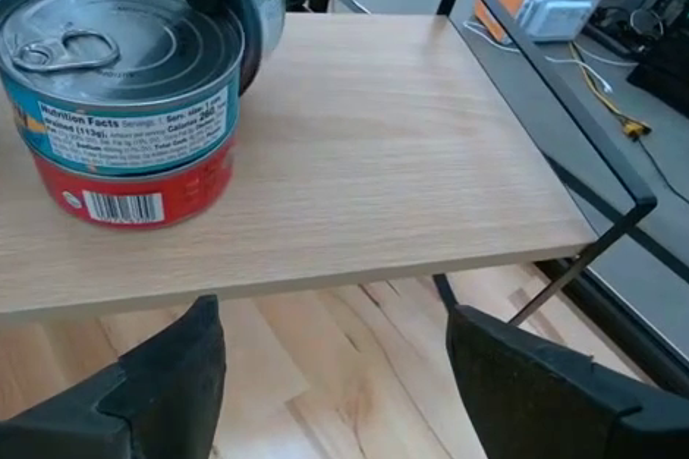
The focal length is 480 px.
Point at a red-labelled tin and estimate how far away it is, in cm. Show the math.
Location: (141, 201)
Opposite edges: (48, 191), (228, 181)
Size in the image = sqrt((228 - 48)**2 + (191 - 181)**2) = 180 px
Real size ~ 6.9 cm
Distance = focal length * real size / size in the image = 480 * 6.9 / 180 = 18.4 cm
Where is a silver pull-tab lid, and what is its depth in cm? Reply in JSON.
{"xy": [41, 56], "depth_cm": 14.9}
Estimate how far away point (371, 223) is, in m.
0.215
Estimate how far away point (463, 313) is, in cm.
9.9
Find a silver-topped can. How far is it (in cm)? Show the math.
Location: (116, 62)
Opposite edges: (0, 74), (238, 74)
Size in the image = 238 - 0 = 238 px
Real size ~ 7.3 cm
Distance = focal length * real size / size in the image = 480 * 7.3 / 238 = 14.7 cm
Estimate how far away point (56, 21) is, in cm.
16.2
